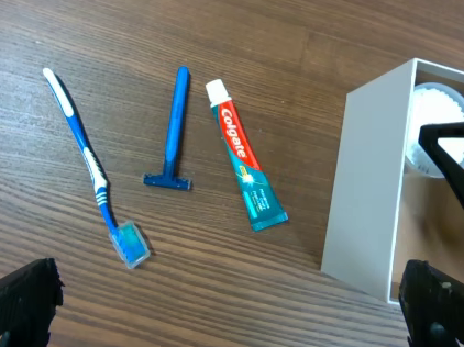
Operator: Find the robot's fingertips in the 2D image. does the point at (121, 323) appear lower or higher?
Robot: The point at (121, 323) is lower in the 2D image.
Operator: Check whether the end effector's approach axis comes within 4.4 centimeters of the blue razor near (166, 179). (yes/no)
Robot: no
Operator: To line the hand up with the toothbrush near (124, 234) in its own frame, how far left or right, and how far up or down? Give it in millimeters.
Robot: The in-plane displacement from the gripper axis to the toothbrush near (124, 234) amounts to 90 millimeters to the left and 126 millimeters down.
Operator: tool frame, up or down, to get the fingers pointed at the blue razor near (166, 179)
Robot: In the gripper frame, the vertical direction toward the blue razor near (166, 179) is down.
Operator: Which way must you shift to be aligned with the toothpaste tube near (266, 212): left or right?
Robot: I'd say right.
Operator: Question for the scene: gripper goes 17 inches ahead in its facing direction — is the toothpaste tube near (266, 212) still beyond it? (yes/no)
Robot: no
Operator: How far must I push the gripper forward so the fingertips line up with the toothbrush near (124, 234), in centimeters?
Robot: 17.1 centimeters forward.
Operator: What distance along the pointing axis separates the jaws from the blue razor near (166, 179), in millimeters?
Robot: Around 204 millimeters forward.
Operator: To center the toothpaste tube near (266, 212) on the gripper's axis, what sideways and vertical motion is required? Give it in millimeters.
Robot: The gripper should go 33 millimeters to the right and 123 millimeters down.
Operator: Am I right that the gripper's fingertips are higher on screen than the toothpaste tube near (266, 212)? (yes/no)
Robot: No.
